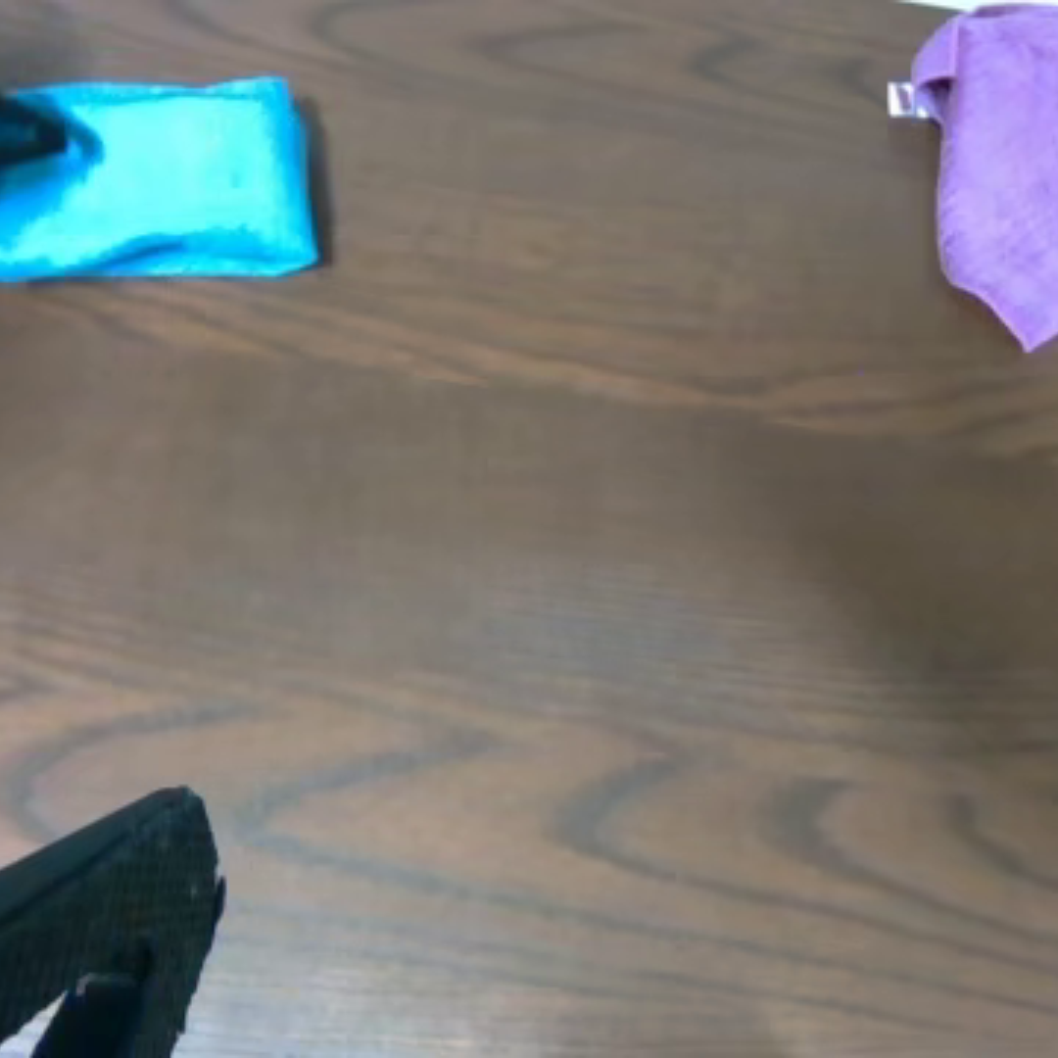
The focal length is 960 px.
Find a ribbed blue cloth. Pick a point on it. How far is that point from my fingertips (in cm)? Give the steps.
Where the fingertips would meet: at (665, 874), depth ~ 9.5 cm
Ribbed blue cloth: at (168, 195), depth ~ 48.7 cm
Ahead = object depth - fingertip depth = 48.7 - 9.5 = 39.2 cm
Right of the fingertips ~ -25.6 cm
Down from the fingertips ~ -20.4 cm
Straight-line distance = sqrt(ahead**2 + right**2 + down**2) = sqrt(39.2**2 + (-25.6)**2 + (-20.4)**2) = 51.1 cm
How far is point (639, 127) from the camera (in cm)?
57.7
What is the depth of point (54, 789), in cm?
39.5
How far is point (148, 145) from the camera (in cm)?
49.4
